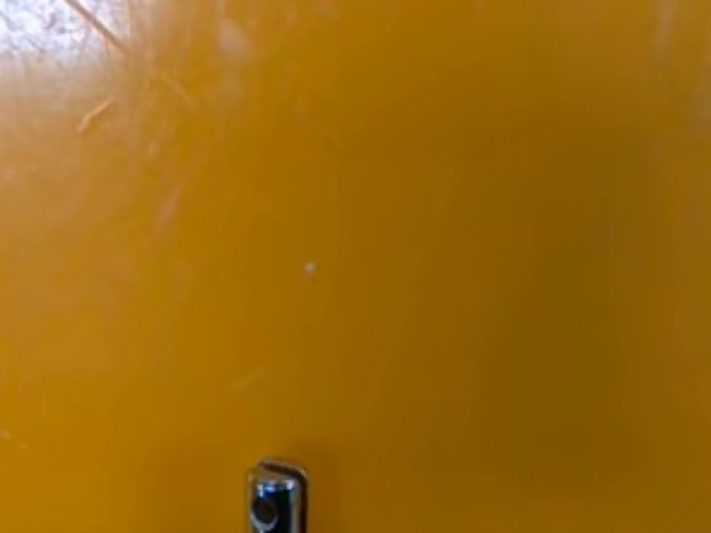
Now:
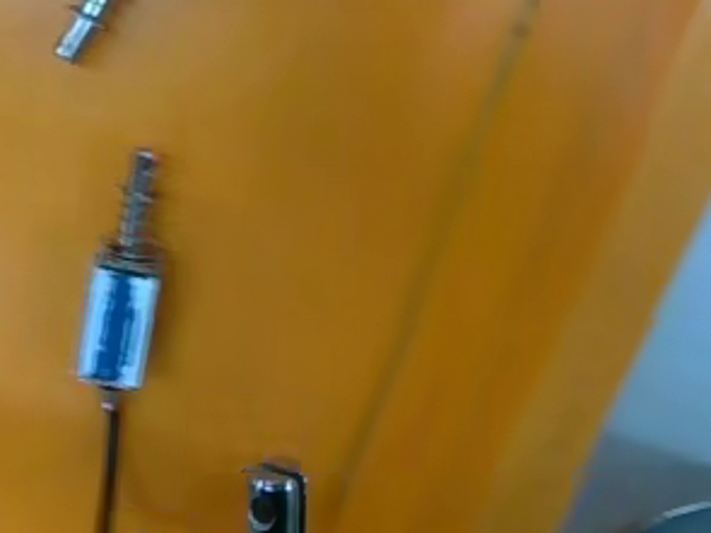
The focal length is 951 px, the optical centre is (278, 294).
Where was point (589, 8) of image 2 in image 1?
out of view
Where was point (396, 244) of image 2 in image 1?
out of view
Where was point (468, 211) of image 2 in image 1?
out of view
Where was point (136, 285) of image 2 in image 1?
out of view
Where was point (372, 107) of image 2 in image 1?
out of view
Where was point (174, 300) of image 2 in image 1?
out of view
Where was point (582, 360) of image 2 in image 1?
out of view
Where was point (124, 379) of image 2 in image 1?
out of view
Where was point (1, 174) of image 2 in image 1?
out of view
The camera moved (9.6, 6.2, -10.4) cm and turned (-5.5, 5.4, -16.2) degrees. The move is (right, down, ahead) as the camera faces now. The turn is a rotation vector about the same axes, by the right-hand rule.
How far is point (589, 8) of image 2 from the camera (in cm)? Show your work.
Match in image 1: out of view, so can't triangulate
Estimated depth ≈ 18.1 cm
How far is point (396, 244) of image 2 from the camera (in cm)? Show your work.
Match in image 1: out of view, so can't triangulate
Estimated depth ≈ 22.0 cm
